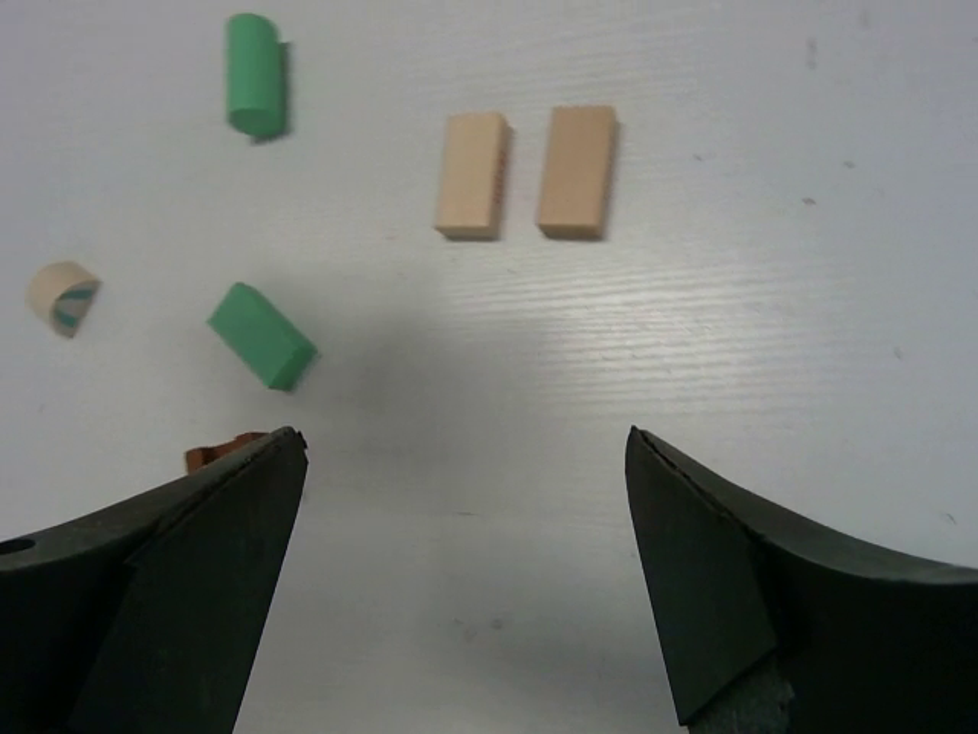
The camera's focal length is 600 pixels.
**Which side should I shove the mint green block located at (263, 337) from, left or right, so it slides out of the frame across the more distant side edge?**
left

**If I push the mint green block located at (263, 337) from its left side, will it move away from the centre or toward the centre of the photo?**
toward the centre

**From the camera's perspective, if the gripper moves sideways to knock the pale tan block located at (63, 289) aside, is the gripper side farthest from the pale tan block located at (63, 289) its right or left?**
right

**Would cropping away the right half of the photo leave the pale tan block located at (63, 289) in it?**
yes

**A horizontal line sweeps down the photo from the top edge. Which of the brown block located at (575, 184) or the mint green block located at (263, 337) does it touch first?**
the brown block

